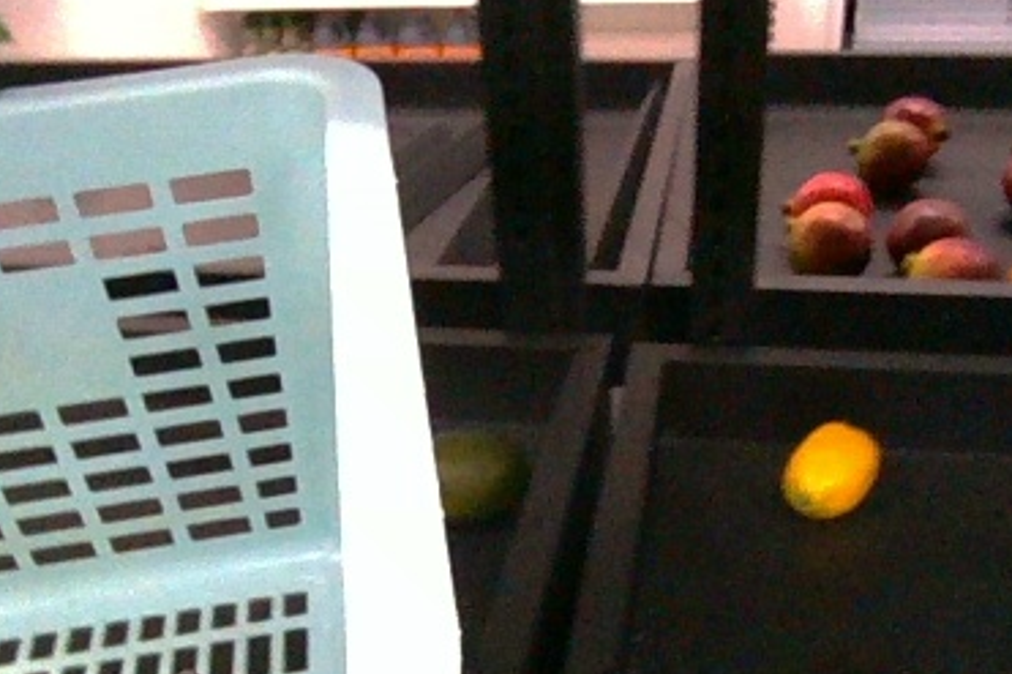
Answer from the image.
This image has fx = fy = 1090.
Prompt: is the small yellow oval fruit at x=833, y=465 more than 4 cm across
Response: Yes

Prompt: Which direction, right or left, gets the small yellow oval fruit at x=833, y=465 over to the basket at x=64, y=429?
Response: left

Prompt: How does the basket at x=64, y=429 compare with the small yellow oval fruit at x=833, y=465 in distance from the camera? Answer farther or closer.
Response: closer

